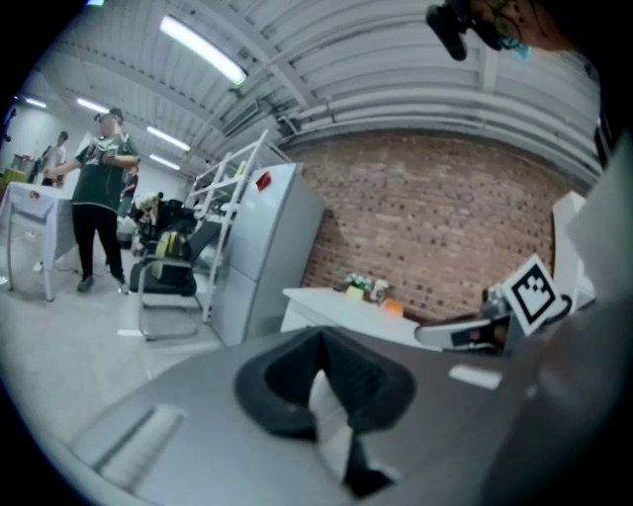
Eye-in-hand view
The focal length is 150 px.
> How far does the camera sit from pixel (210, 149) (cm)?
About 302.5 cm.
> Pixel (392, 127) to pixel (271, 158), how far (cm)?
About 136.6 cm.
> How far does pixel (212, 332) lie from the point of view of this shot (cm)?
About 108.0 cm.
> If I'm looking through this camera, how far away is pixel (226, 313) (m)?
About 1.016 m.
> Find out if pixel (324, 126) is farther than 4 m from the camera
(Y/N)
N.
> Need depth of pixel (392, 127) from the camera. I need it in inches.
About 48.2 in.
